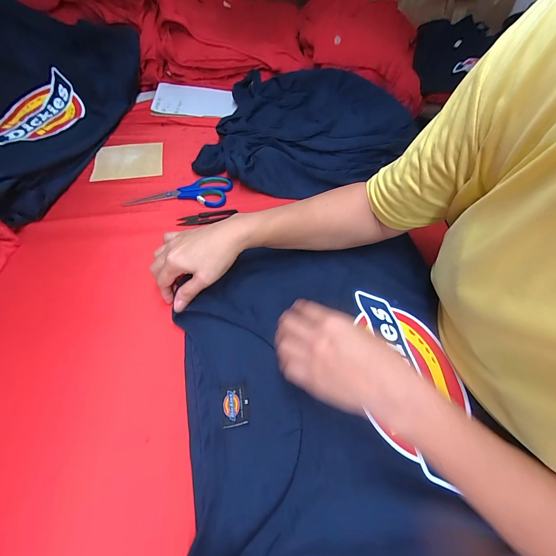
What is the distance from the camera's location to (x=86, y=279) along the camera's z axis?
0.393 meters

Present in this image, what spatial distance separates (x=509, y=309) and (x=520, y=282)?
0.022m

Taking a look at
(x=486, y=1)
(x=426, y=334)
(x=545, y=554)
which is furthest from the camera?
(x=486, y=1)

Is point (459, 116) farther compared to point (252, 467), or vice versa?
point (252, 467)

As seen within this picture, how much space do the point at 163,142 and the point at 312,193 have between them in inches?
13.49

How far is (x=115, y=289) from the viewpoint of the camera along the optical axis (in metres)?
0.400

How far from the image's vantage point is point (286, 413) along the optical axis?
0.978 feet

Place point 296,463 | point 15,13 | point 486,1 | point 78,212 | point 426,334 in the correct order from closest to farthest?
point 296,463 → point 426,334 → point 78,212 → point 15,13 → point 486,1

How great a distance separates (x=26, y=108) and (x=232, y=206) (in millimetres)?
491

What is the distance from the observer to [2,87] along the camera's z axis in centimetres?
58.0

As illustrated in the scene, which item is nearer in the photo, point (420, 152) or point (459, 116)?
point (459, 116)

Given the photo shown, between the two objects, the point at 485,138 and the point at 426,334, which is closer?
the point at 485,138

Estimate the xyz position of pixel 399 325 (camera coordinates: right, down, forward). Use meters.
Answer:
(0.162, 0.063, 0.357)

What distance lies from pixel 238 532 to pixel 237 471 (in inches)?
1.72

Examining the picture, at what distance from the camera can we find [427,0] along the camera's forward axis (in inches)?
36.14

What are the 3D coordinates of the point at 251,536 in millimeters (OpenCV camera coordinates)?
(-24, 228, 237)

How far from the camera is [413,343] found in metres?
0.346

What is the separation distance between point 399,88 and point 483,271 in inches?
29.92

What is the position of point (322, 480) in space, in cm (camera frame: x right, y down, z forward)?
(4.4, 20.0, 26.5)

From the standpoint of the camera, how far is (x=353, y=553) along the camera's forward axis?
9.35 inches

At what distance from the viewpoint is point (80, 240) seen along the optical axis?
1.371 ft

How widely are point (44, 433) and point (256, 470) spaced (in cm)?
26.8

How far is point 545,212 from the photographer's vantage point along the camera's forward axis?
179mm
